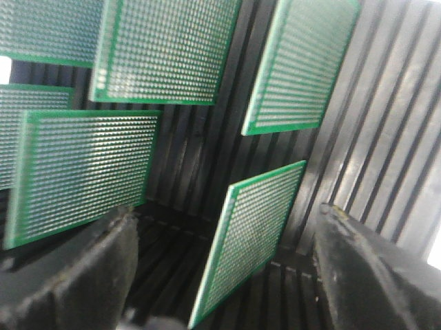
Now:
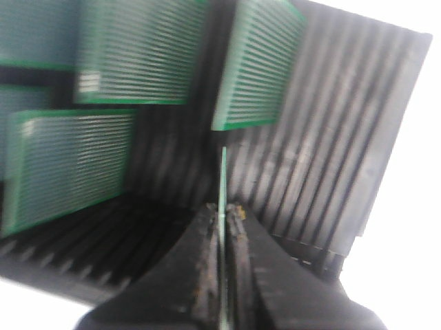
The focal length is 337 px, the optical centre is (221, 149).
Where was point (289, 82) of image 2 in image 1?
[337, 79]
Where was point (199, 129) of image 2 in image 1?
[229, 133]
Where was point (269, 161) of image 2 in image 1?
[310, 172]
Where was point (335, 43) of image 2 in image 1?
[395, 32]
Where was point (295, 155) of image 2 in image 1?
[343, 166]
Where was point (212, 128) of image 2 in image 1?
[242, 133]
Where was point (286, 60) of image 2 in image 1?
[335, 53]
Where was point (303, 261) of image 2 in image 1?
hidden
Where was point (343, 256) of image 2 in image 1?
hidden
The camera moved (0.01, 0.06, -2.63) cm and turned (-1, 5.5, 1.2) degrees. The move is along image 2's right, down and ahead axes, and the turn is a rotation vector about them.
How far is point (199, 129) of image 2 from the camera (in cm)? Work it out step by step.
In image 1: (229, 133)
Lens distortion: small
Corrected for the turn = (229, 133) rotated by (1, -5.5, -1.2) degrees = (196, 127)
Parallax in x = 196 - 199 = -3 px, too small to triangulate
Depth ≈ 21.1 cm
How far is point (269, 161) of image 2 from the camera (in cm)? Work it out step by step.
In image 1: (310, 172)
Lens distortion: small
Corrected for the turn = (310, 172) rotated by (1, -5.5, -1.2) degrees = (276, 164)
Parallax in x = 276 - 269 = 7 px, too small to triangulate
Depth ≈ 21.1 cm
